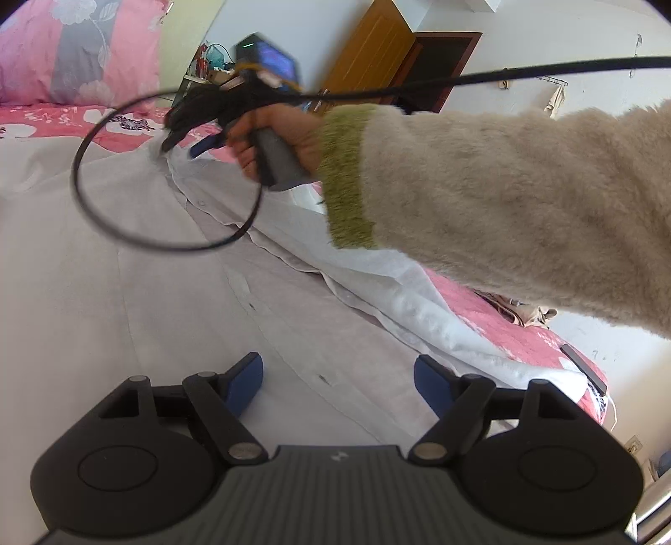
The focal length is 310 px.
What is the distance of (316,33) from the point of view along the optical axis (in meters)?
1.920

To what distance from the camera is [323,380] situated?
0.163 m

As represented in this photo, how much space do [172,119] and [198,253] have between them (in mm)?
169

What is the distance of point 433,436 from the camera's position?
6.5cm

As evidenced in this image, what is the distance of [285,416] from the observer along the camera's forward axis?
5.06 inches

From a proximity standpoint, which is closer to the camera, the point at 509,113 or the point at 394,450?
the point at 394,450

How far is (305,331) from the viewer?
0.647 ft

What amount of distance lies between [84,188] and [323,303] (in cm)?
23.8

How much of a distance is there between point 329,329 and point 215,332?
82mm

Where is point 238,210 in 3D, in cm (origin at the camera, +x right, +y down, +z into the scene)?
(-10.5, -8.2, 31.4)

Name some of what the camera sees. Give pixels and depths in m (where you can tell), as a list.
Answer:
- wooden door (373, 46): 1.948 m
- black cable (75, 179)
- fuzzy beige sleeve (503, 197)
- dark phone (585, 369)
- beige garment (529, 312): 0.519 m
- white button-up shirt (168, 294): 0.159 m

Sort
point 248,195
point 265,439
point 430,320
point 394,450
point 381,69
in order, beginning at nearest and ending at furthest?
point 394,450 → point 265,439 → point 430,320 → point 248,195 → point 381,69

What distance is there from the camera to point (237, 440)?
0.063 meters

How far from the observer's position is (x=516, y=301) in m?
0.520

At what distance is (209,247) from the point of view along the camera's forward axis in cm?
22.8

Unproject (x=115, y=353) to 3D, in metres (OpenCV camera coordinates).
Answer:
(-0.094, 0.028, 0.107)

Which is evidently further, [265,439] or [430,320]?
[430,320]

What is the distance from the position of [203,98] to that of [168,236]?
0.147 metres
